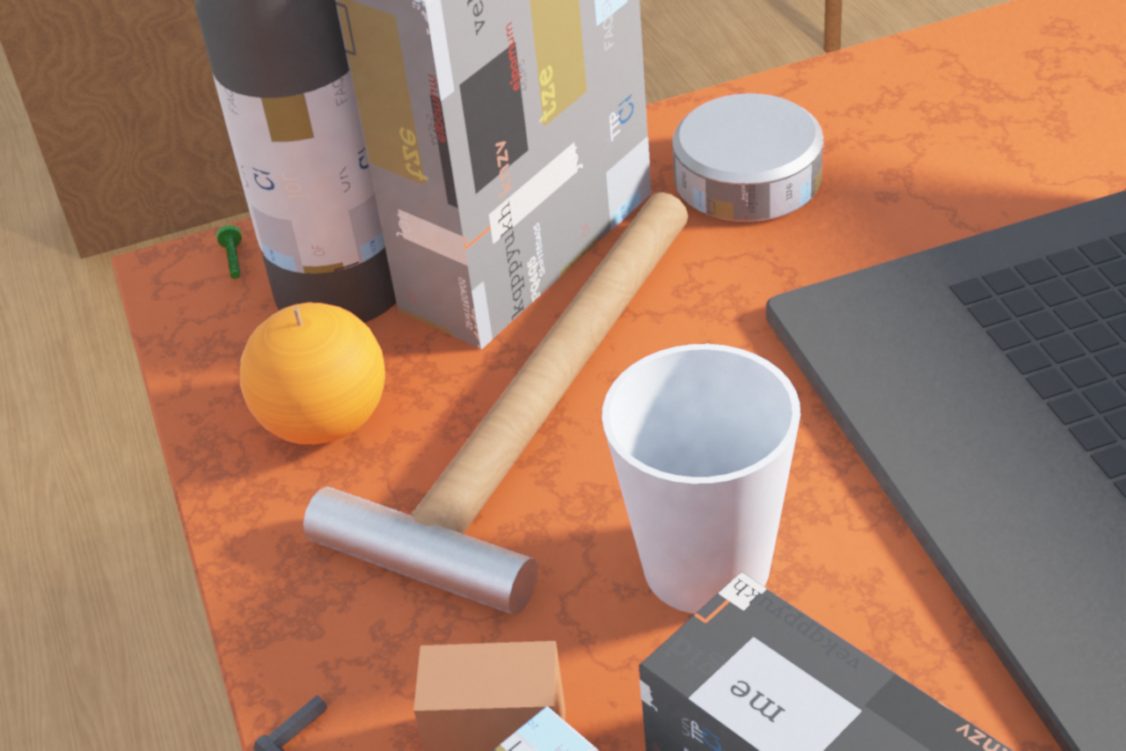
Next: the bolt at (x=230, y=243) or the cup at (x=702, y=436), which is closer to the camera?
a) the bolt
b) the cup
b
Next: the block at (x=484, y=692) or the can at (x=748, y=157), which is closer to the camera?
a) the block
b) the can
a
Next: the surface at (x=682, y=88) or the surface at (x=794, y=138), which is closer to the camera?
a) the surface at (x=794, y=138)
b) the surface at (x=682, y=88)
a
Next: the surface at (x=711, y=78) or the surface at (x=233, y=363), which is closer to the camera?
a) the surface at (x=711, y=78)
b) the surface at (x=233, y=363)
b
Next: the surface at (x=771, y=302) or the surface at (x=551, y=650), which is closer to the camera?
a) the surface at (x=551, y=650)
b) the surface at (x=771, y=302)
a
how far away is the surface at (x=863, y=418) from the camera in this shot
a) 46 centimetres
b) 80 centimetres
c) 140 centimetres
b
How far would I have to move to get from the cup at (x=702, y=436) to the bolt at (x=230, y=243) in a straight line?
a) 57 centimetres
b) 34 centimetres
b
